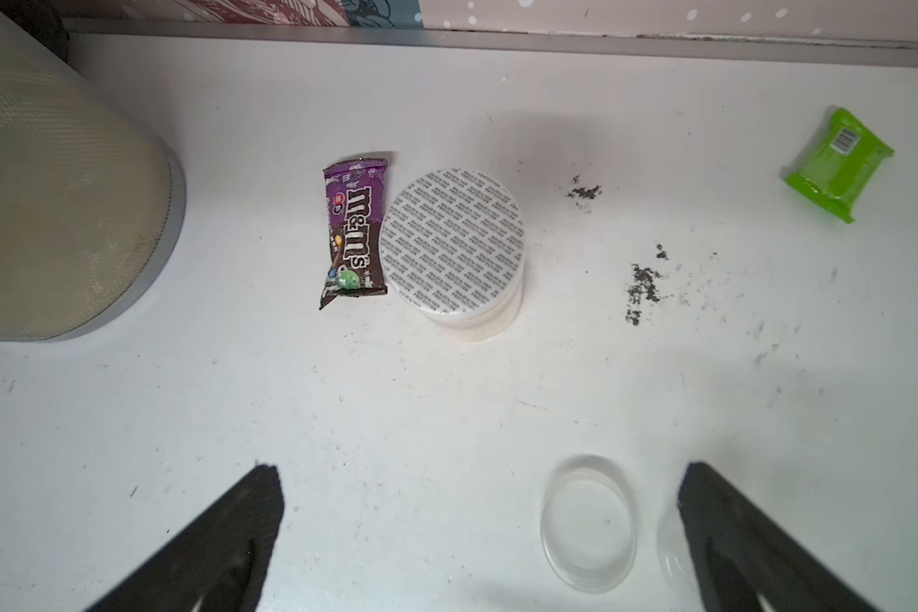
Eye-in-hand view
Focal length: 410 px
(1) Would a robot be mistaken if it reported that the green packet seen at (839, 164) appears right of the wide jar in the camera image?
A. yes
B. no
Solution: B
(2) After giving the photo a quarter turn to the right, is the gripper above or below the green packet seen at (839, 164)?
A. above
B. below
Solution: A
